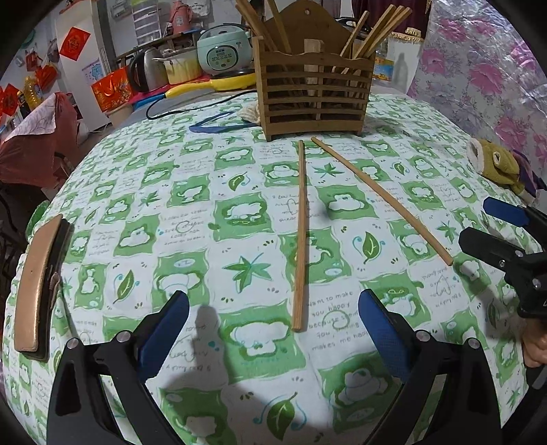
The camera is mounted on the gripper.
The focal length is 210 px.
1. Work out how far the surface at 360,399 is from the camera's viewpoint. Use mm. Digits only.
82
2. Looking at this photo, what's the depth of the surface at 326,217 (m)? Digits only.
0.166
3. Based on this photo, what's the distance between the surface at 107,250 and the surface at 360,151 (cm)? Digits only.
29.8
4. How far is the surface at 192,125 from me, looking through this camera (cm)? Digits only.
30.9
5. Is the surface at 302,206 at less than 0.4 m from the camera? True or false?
true
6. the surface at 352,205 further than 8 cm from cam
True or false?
true
